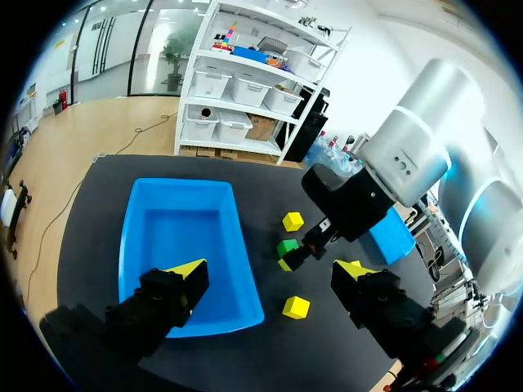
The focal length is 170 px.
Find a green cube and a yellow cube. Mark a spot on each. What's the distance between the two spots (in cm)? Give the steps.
Green cube: pixel (286, 245), depth ≈ 30.7 cm
Yellow cube: pixel (297, 306), depth ≈ 23.1 cm
Offset in the image plane ≈ 8.6 cm
Depth offset = 30.7 − 23.1 = 7.6 cm
Total distance = √(offset in the image plane² + depth offset²) = √(8.6² + 7.6²) = 11.5 cm
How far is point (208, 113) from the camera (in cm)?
123.3
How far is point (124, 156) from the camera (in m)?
0.31
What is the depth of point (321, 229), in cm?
21.4
